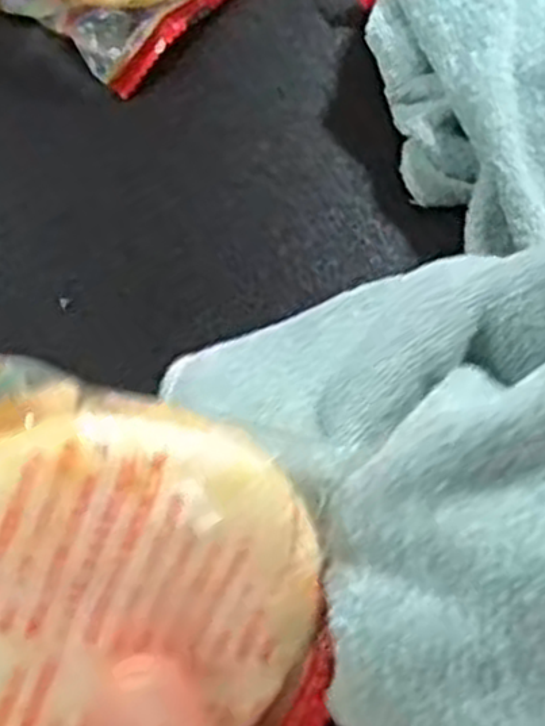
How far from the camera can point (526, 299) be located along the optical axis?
192 millimetres

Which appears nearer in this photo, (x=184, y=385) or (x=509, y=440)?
(x=509, y=440)

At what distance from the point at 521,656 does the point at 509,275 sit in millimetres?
69

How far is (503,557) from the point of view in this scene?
0.18m

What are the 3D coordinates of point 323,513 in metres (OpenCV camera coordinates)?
(0.009, 0.027, 0.185)

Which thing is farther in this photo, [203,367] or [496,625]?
[203,367]

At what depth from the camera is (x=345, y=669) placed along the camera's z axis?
182 millimetres

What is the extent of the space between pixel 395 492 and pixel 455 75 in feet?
0.44

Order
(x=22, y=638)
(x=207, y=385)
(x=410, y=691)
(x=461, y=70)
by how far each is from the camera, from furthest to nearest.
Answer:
(x=461, y=70)
(x=207, y=385)
(x=410, y=691)
(x=22, y=638)

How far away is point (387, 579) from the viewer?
18.1 centimetres

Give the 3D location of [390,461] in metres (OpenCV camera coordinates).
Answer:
(0.020, 0.017, 0.178)

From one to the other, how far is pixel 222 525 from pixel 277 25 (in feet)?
0.63

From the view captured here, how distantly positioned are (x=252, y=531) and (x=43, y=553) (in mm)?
34

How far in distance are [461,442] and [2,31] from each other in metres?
0.22

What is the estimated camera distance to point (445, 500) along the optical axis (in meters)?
0.18

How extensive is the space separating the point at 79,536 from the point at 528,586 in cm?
7.8

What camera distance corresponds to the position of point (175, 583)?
0.17m

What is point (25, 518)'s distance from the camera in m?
0.15

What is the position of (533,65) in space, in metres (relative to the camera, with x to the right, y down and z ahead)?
(0.069, -0.079, 0.266)

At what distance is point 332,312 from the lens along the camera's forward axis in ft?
0.73

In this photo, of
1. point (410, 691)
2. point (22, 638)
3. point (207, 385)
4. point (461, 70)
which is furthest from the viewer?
point (461, 70)

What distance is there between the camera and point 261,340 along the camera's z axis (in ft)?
0.74

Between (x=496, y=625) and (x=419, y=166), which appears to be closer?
(x=496, y=625)
